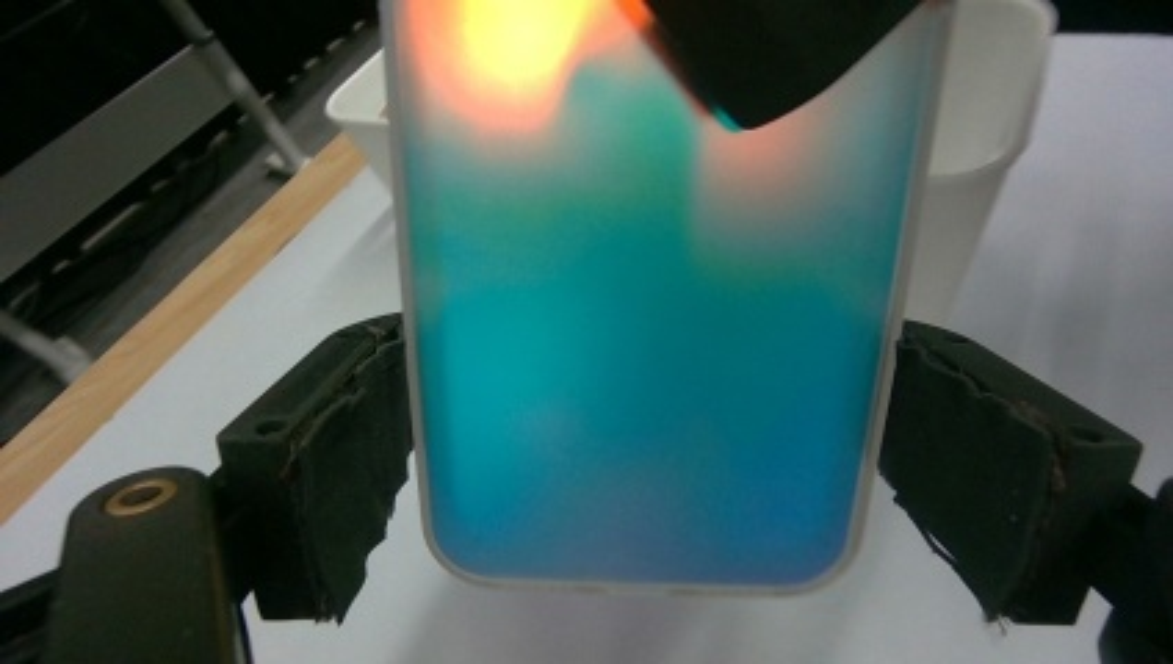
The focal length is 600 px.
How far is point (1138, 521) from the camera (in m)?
0.062
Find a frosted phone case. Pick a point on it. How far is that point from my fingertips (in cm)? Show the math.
Where the fingertips would meet: at (637, 372), depth ≈ 11.4 cm
Frosted phone case: at (637, 344), depth ≈ 7.9 cm
Forward = object depth - fingertip depth = 7.9 - 11.4 = -3.5 cm
Right of the fingertips ≈ -0.3 cm
Down from the fingertips ≈ -0.6 cm
Total distance = √(forward² + right² + down²) = √((-3.5)² + (-0.3)² + (-0.6)²) = 3.6 cm
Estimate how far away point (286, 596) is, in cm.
6.9
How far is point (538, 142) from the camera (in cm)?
7.1
